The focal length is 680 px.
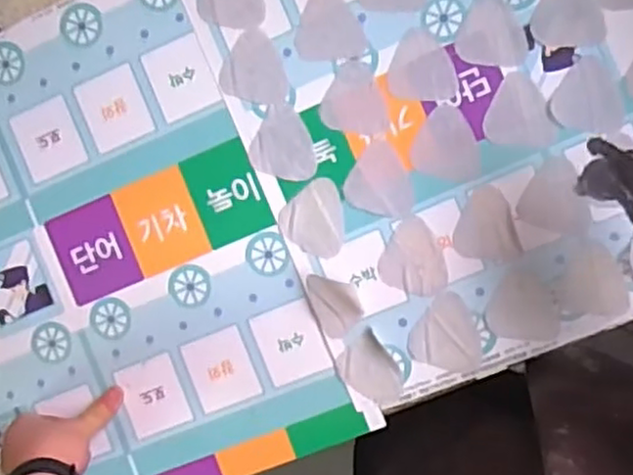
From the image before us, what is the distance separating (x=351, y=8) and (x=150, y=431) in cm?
42.6

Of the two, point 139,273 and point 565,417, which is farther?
point 139,273

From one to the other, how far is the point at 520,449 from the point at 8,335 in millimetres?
484

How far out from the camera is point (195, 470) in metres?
0.642

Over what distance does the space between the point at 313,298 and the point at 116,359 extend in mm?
201

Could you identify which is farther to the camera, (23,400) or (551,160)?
(23,400)

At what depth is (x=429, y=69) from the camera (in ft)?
1.887

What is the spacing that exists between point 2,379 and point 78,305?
0.373 ft

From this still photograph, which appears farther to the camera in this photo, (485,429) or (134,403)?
(134,403)

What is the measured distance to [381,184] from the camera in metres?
0.589

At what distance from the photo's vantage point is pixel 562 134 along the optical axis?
564 mm

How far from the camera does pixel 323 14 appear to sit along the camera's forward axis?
0.585m

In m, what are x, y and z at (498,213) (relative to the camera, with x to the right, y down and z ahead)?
(0.154, -0.021, 0.577)

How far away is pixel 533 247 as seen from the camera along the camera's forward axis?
573mm

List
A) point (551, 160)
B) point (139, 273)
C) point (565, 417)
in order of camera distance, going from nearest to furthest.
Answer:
point (565, 417)
point (551, 160)
point (139, 273)

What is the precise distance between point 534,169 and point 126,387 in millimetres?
420

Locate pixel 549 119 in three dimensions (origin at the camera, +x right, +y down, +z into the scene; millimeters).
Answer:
(193, -98, 564)

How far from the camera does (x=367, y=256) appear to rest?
0.594 m

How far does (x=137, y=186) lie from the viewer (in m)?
0.625

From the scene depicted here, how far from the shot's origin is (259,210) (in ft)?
2.000

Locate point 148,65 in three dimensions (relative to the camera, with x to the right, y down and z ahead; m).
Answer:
(-0.152, -0.156, 0.612)

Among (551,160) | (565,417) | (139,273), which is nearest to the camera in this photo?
(565,417)

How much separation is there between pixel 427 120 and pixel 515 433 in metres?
0.270
